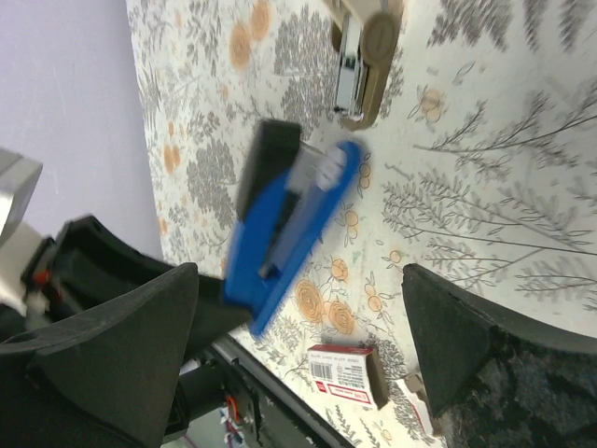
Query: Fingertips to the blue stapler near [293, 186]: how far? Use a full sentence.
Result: The gap between the jaw tips and the blue stapler near [293, 186] is about 9.3 centimeters.
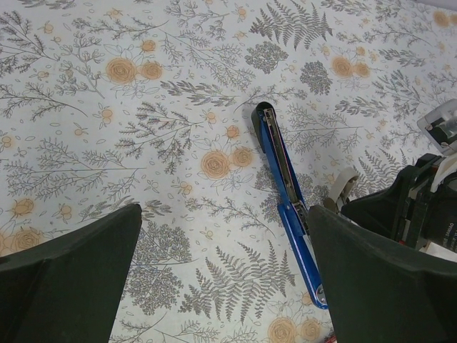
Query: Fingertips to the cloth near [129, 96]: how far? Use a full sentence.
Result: The gap between the jaw tips and the cloth near [129, 96] is about 28.8 centimeters.
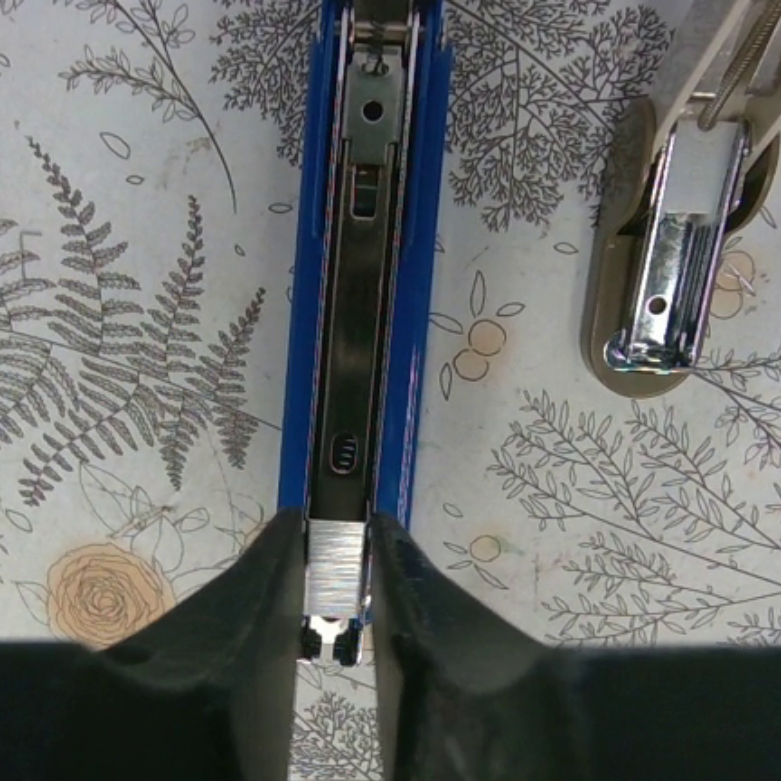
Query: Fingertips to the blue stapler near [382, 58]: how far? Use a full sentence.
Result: The gap between the jaw tips and the blue stapler near [382, 58] is about 9.5 centimeters.
